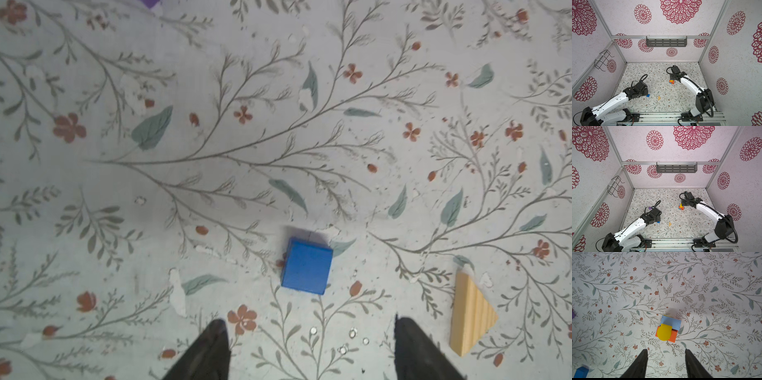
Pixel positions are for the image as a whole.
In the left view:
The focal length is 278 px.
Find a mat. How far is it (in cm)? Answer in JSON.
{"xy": [69, 196], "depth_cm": 17.8}
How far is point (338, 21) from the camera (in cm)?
21.1
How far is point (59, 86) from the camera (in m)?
0.179
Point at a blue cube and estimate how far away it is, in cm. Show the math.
Pixel: (306, 266)
Opposite edges: (285, 261), (329, 271)
Size in the image = sqrt((329 - 285)**2 + (271 - 261)**2) = 45 px
Actual size ~ 3.0 cm
Depth = focal length * actual size / size in the image = 278 * 3.0 / 45 = 18.5 cm
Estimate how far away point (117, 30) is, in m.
0.186
